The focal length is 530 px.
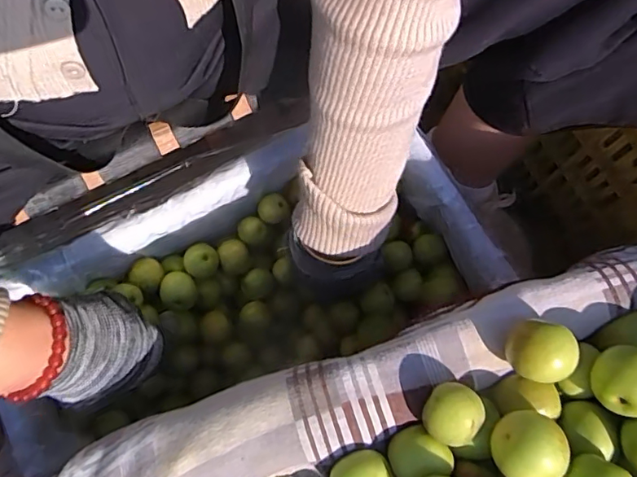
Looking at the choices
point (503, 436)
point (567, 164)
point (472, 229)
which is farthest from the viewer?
point (567, 164)

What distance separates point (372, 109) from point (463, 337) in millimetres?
136

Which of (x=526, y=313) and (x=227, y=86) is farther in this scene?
(x=227, y=86)

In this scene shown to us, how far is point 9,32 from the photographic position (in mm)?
252

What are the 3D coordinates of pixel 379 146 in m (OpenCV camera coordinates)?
(0.037, -0.056, 0.324)

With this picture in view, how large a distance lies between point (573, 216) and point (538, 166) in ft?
0.245

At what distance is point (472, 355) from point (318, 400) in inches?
3.40

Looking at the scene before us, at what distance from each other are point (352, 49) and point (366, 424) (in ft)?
0.643

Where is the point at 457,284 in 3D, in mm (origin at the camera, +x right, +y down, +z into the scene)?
(129, 43, 492)

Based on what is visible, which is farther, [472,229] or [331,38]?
[472,229]

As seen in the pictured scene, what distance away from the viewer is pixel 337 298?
1.710 ft

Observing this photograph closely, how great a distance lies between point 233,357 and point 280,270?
9.9 centimetres

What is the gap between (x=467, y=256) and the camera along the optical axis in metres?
0.470

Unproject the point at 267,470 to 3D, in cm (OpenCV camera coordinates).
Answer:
(-2.7, 12.3, 28.2)

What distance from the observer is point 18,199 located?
37.8 cm

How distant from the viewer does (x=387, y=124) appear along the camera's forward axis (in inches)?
12.23

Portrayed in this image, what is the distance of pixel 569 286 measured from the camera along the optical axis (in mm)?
297

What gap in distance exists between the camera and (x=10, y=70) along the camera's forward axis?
0.267 metres

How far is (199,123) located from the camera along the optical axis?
1.362 feet

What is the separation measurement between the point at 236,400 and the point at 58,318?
0.378 feet

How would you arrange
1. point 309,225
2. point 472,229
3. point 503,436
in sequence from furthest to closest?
1. point 472,229
2. point 309,225
3. point 503,436

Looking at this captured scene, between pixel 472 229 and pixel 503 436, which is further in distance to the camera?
pixel 472 229

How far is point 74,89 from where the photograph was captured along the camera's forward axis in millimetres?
285
